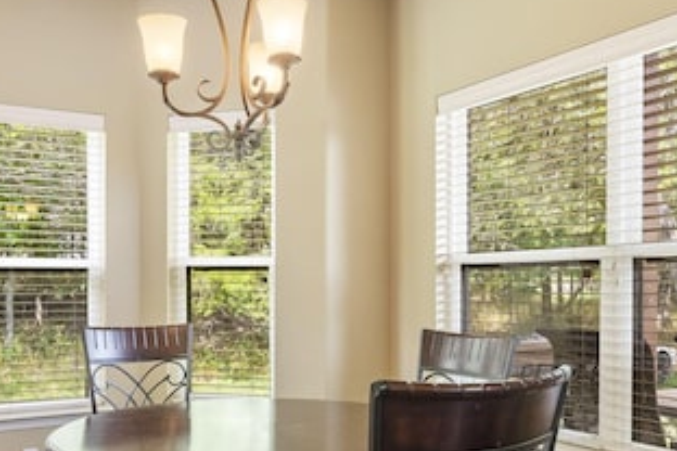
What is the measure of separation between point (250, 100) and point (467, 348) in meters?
1.21

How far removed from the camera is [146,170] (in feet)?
13.5

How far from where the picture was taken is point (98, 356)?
302cm

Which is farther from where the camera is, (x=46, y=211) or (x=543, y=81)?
(x=46, y=211)

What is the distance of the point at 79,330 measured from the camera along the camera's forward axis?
3915 mm

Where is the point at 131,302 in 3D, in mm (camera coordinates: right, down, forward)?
(-1118, 417, 4022)

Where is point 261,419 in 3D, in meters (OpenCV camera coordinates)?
(-0.26, 0.65, 2.47)

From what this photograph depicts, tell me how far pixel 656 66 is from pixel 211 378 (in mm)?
2578

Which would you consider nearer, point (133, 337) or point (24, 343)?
point (133, 337)

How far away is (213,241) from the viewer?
13.4ft

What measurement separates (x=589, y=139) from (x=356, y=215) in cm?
131

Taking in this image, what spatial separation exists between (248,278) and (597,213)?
1.83m

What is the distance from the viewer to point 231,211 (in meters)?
4.06

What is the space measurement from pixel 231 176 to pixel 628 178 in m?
2.04

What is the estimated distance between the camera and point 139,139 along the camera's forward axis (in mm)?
4129

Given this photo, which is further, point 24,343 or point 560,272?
point 24,343

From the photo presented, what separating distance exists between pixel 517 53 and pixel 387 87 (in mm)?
919

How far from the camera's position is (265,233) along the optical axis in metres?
4.01

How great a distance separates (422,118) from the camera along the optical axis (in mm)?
3902

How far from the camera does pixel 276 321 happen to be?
12.8 ft

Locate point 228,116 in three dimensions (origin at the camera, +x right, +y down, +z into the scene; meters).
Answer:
(-0.59, -0.58, 4.11)
